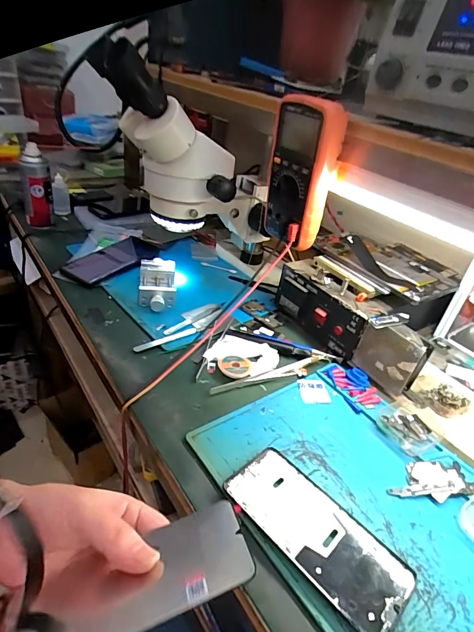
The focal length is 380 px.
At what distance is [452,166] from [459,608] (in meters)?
0.39

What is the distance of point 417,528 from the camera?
0.35 meters

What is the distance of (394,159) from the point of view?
42.3cm

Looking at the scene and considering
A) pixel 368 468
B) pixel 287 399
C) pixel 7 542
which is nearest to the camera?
pixel 7 542

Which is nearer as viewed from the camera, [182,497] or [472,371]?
[182,497]

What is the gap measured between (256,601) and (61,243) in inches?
25.85

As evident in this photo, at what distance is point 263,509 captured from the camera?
337mm

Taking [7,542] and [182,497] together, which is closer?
[7,542]

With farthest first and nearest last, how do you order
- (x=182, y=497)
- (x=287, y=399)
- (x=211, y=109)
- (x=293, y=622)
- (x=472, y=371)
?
(x=211, y=109)
(x=472, y=371)
(x=287, y=399)
(x=182, y=497)
(x=293, y=622)

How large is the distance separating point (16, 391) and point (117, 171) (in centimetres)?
78.6

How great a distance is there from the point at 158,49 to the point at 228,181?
0.44 metres

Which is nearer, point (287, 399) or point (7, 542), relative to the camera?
point (7, 542)

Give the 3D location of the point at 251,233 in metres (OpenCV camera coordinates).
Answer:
(0.027, -0.147, 0.671)

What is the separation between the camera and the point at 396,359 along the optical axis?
494mm

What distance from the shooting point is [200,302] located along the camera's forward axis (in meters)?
0.62

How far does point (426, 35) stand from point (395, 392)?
0.40 meters

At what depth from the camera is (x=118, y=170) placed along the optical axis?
1011 mm

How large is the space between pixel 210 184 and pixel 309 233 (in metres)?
0.16

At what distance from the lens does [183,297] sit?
63.0cm

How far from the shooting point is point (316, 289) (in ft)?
1.81

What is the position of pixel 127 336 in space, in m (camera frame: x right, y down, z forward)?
(-0.150, 0.028, 0.519)

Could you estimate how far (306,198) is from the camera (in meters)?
0.47

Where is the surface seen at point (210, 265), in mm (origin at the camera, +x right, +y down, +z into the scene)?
(-51, -97, 727)
